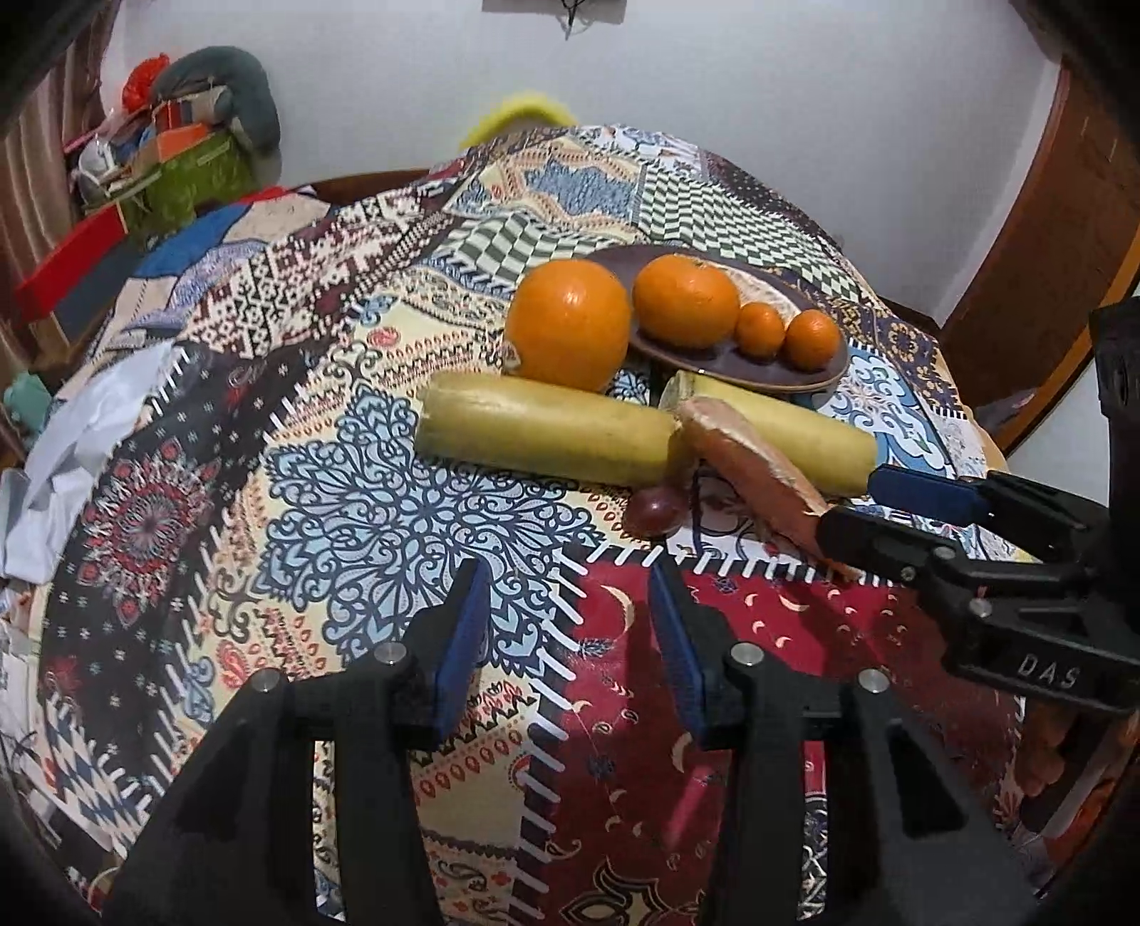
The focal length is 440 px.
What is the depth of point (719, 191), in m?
0.468
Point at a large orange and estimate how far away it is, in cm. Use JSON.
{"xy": [568, 316], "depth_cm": 17.1}
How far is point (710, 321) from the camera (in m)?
0.222
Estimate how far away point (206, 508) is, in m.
0.151
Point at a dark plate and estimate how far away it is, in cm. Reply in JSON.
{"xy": [722, 361], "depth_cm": 24.2}
